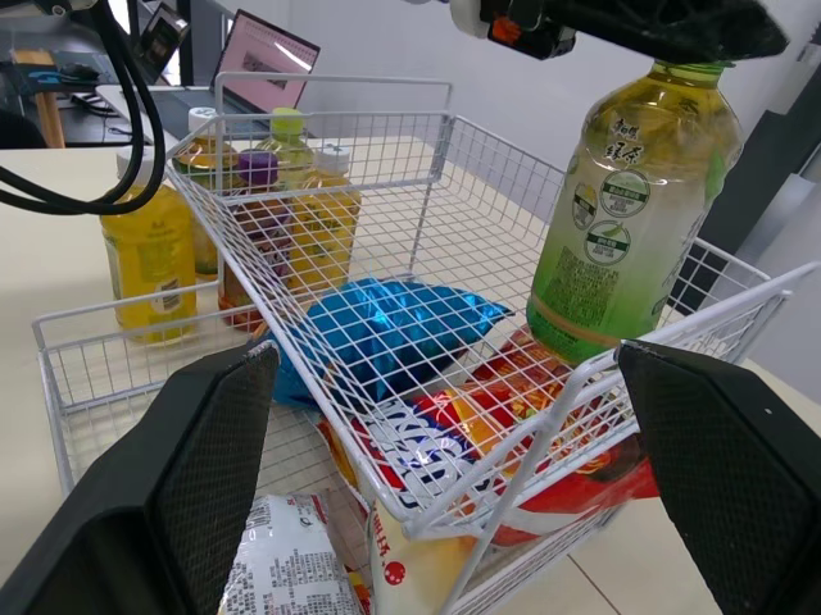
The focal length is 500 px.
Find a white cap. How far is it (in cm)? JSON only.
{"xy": [331, 159], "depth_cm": 39.2}
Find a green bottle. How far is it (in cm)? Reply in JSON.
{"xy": [660, 147], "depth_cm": 18.2}
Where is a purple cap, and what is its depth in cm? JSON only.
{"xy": [258, 165], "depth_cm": 32.7}
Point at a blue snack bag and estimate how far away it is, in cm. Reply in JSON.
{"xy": [391, 320], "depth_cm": 31.5}
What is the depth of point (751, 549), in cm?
6.5
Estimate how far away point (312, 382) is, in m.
0.166
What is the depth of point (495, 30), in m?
0.206
